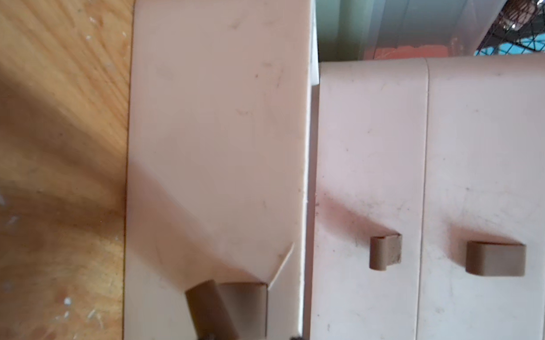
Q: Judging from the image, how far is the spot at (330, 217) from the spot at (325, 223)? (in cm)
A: Roughly 0.6 centimeters in a straight line.
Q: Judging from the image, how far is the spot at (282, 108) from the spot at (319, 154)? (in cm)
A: Roughly 13.0 centimeters in a straight line.
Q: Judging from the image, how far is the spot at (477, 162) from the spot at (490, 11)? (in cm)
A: Roughly 13.5 centimeters in a straight line.
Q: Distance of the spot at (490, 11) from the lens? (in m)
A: Depth: 0.272 meters.
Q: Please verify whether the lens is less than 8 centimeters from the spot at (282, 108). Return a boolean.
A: false
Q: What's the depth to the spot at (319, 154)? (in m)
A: The depth is 0.237 meters.
